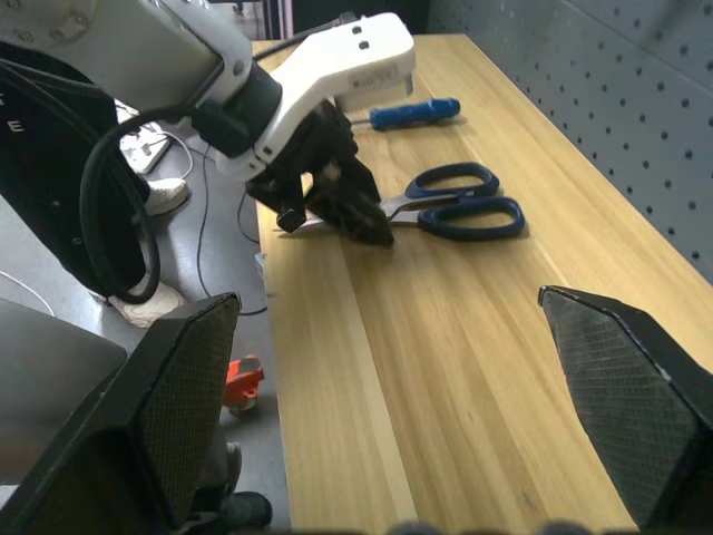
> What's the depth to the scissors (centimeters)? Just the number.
32.2
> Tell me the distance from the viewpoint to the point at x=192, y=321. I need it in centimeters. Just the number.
7.9
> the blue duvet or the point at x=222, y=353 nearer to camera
Not in the image
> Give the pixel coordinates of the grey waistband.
No grey waistband in view
